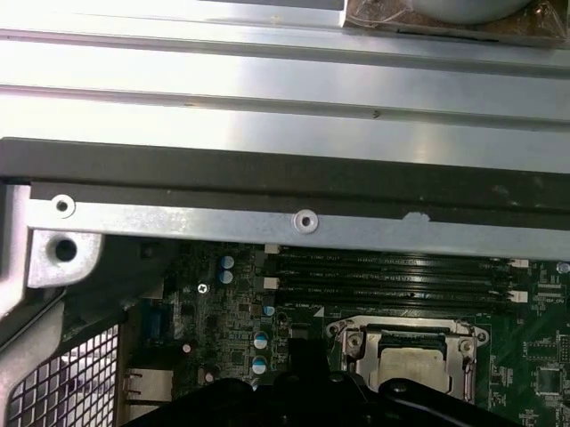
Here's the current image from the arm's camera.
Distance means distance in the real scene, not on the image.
Distance (point x=452, y=253, point x=235, y=257): 0.16 m.
Distance (point x=63, y=264, point x=507, y=84): 0.30 m.
Distance (point x=158, y=209, point x=225, y=328): 0.16 m.
point x=158, y=209 distance from lens: 0.07 m.
depth to point x=452, y=253: 0.07 m.
range to point x=225, y=328: 0.22 m.
nearer of point x=235, y=257 and point x=507, y=84: Point x=235, y=257.
farther one between point x=63, y=264 and point x=349, y=380: Point x=349, y=380.
